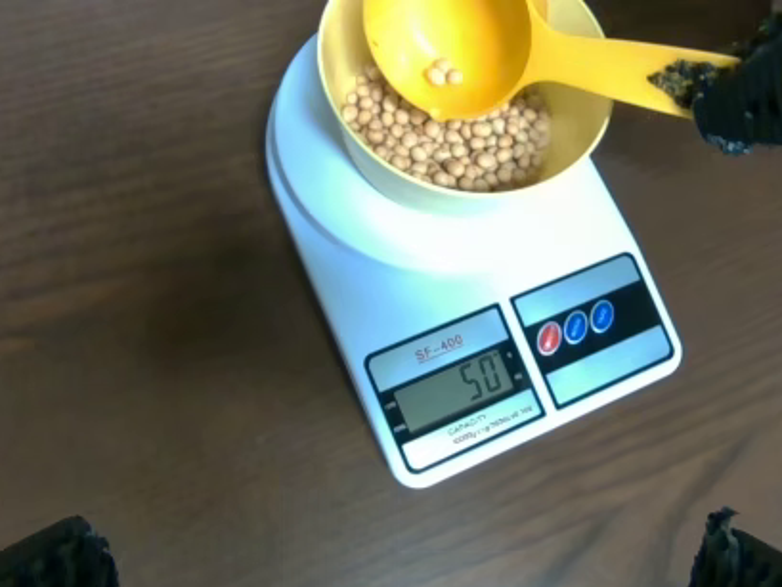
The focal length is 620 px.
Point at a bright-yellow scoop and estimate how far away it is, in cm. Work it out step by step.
Position in the image: (492, 37)
Opposite edges: (375, 60), (737, 60)
Size in pixels = 737 - 375 = 362 px
Physical size ≈ 12.5 cm
Depth = focal length · physical size / size in pixels = 620 · 12.5 / 362 = 21.4 cm
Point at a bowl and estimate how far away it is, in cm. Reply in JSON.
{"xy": [582, 108], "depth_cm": 26.1}
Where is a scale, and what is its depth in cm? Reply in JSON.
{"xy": [498, 314], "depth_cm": 28.1}
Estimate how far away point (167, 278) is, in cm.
28.8
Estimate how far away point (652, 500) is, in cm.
29.0
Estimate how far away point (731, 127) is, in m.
0.19
